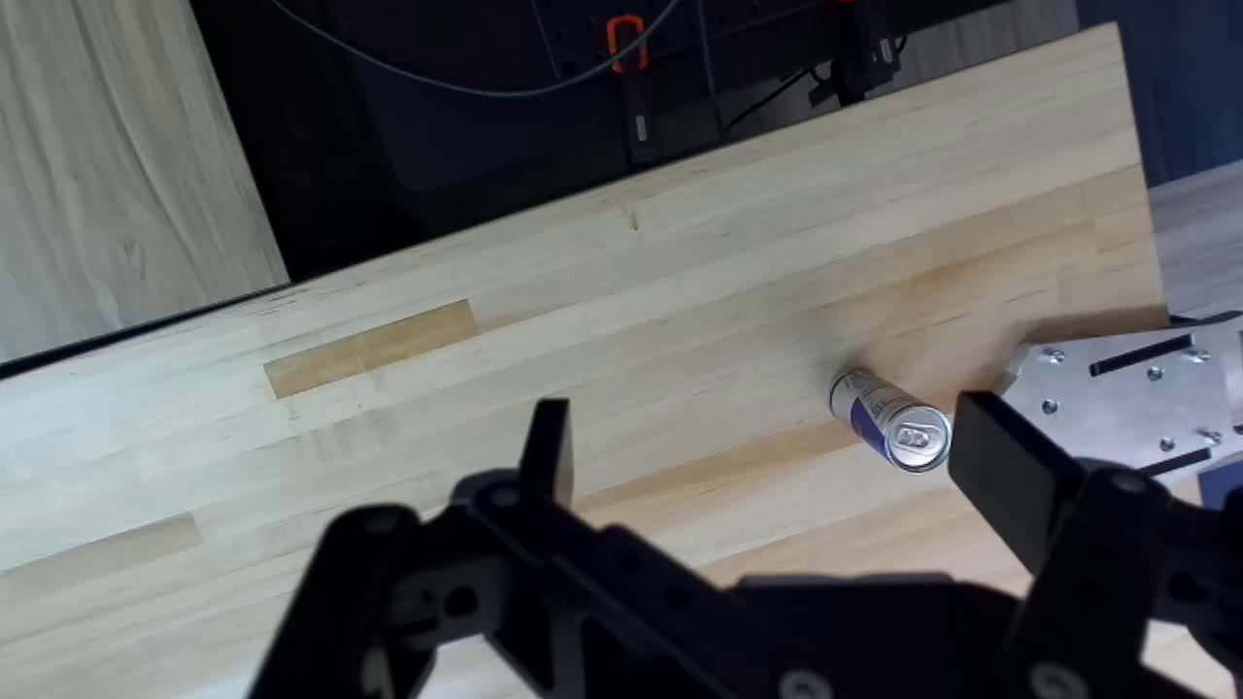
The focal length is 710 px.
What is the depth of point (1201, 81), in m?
1.32
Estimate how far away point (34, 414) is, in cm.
62.5
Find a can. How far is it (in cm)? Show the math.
Pixel: (889, 419)
Edges: (873, 448), (905, 391)
Size in pixels = sqrt((905 - 873)^2 + (448 - 391)^2) = 65 px
Real size: about 5.1 cm
Distance = focal length * real size / size in pixels = 710 * 5.1 / 65 = 55.7 cm
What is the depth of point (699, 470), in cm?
66.9
